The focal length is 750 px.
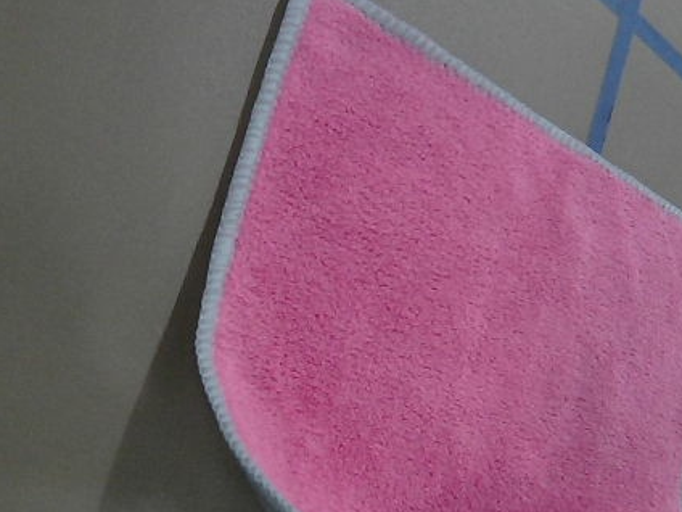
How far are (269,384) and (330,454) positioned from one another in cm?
3.1

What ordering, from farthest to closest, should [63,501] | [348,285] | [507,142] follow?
[507,142] > [348,285] > [63,501]

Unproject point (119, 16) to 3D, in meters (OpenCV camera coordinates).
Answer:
(-0.061, -0.066, 0.212)

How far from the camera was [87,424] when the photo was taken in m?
0.200

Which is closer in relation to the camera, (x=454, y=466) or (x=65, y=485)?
(x=65, y=485)

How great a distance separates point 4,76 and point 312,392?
12.2 centimetres

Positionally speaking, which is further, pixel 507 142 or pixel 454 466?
pixel 507 142

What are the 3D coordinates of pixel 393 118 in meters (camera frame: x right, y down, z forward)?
(0.018, -0.046, 0.253)

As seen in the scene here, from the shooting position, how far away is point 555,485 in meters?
0.287

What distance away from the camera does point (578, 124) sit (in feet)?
1.013

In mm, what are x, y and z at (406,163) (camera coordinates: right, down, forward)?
(22, -31, 255)

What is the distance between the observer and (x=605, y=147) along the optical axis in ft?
1.041

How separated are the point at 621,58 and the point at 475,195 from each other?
111 mm

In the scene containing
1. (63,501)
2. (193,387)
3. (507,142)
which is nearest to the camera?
(63,501)

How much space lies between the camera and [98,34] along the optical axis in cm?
20.9

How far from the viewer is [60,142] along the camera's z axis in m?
0.201

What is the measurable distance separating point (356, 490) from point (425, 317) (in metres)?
0.062

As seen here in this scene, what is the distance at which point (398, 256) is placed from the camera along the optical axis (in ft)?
0.824

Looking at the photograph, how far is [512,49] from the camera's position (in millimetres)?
290

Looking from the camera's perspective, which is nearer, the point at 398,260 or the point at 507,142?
the point at 398,260

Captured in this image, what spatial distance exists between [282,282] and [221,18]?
0.265 feet

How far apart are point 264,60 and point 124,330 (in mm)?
93

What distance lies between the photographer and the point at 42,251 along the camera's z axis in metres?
0.197
